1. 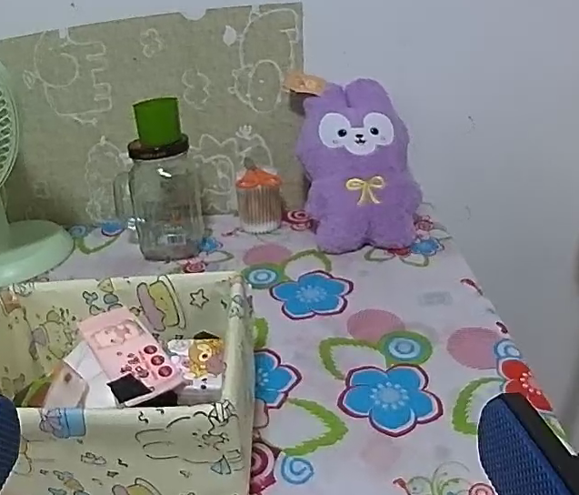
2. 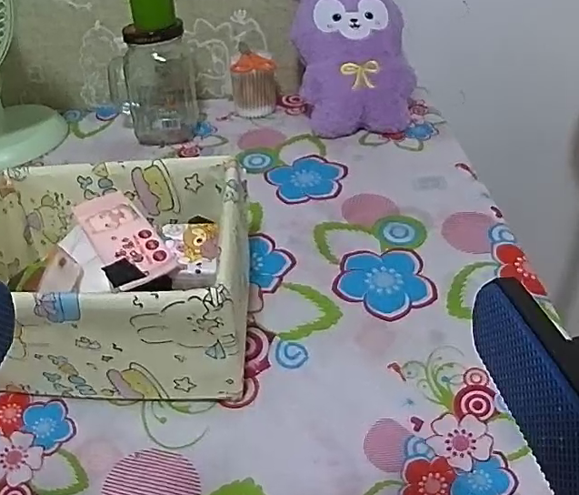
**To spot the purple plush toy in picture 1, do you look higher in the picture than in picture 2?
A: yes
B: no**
B

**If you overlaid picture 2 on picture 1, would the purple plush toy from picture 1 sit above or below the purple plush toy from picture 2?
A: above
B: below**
B

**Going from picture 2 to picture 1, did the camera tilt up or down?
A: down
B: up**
B

